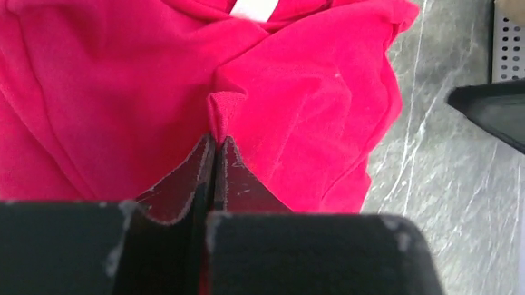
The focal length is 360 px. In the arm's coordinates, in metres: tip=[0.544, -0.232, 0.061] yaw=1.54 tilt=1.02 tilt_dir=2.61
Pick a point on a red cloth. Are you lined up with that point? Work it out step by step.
Red cloth: at (119, 57)
Spot straight below the gripper: (190, 135)
Gap right in the picture: about -0.033 m
Gap up in the picture: about 0.035 m
Picture right, in the arm's axes = (cos(yaw), sin(yaw)) = (cos(1.54), sin(1.54)) = (0.031, 1.000)
Picture up, in the arm's axes = (-sin(yaw), cos(yaw)) = (-1.000, 0.031)
Move = gap right * picture right + gap up * picture up = -0.033 * (0.031, 1.000) + 0.035 * (-1.000, 0.031) = (-0.036, -0.032) m
Goal = tip + move = (0.544, -0.232) + (-0.036, -0.032) = (0.508, -0.264) m
Length of the move = sqrt((-0.036)^2 + (-0.032)^2) = 0.048 m
Lined up (within 0.02 m)? 0.048 >= 0.02, so no
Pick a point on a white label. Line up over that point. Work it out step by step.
White label: at (256, 4)
Spot straight below the gripper: (190, 135)
Gap right in the picture: about 0.037 m
Gap up in the picture: about 0.066 m
Picture right, in the arm's axes = (cos(yaw), sin(yaw)) = (cos(1.54), sin(1.54)) = (0.031, 1.000)
Picture up, in the arm's axes = (-sin(yaw), cos(yaw)) = (-1.000, 0.031)
Move = gap right * picture right + gap up * picture up = 0.037 * (0.031, 1.000) + 0.066 * (-1.000, 0.031) = (-0.065, 0.039) m
Goal = tip + move = (0.544, -0.232) + (-0.065, 0.039) = (0.479, -0.193) m
Length of the move = sqrt((-0.065)^2 + 0.039^2) = 0.076 m
Lined up to begin with (within 0.02 m)? 0.076 >= 0.02, so no
